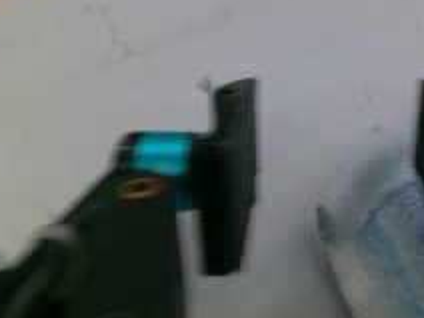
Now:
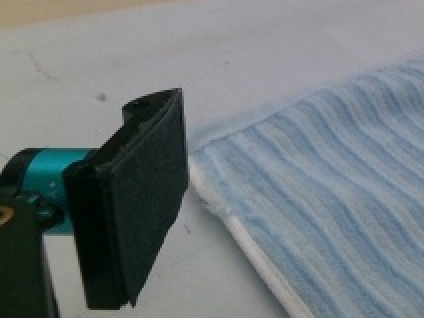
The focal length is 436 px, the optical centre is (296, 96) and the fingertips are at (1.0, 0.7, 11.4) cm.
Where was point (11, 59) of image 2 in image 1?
[79, 23]
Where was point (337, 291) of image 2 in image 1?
out of view
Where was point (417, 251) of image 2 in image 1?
out of view
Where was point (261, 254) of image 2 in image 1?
out of view
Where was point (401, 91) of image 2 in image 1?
out of view
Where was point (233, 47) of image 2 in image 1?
out of view
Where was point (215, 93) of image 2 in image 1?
[395, 58]
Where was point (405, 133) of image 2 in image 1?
out of view
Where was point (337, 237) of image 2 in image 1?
out of view
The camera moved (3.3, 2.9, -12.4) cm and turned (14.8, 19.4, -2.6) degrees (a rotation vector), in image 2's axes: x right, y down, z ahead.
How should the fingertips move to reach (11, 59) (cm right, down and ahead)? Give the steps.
In image 1: (79, 23)
Lens distortion: small
Corrected for the turn = (79, 23) rotated by (-14.8, -19.4, 2.6) degrees = (-145, 117)
Parallax in x = -145 - 11 = -156 px
Pixels from centre = -145 - 296 = -441 px
Depth = (focal length · move right - pixels from centre · move ahead) / parallax = (436 · 3.3 - (-441) · (-12.4)) / (-156) = (1438.8 - 5468.4) / (-156) = -4029.6 / (-156) = 25.8 cm
Right of the camera ≈ -17.1 cm
Down from the camera ≈ -2.2 cm
Offset = (right, down, depth) - fingertips = (-17.1, -2.2, 25.8) - (1.0, 0.7, 11.4) = (-18.1, -2.9, 14.4) cm
Between the fingers? no
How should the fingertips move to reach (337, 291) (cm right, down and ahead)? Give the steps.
In image 1: out of view, so can't triangulate
Depth by eye ≈ 18.4 cm
Right of the camera = (x - centre x) · depth / focal length = (337 - 296) · 18.4 / 436 = 1.7 cm
Down from the camera = (y - centre y) · depth / focal length = (291 - 96) · 18.4 / 436 = 8.2 cm
Offset = (right, down, depth) - fingertips = (1.7, 8.2, 18.4) - (1.0, 0.7, 11.4) = (0.7, 7.5, 7.0) cm
Between the fingers? no
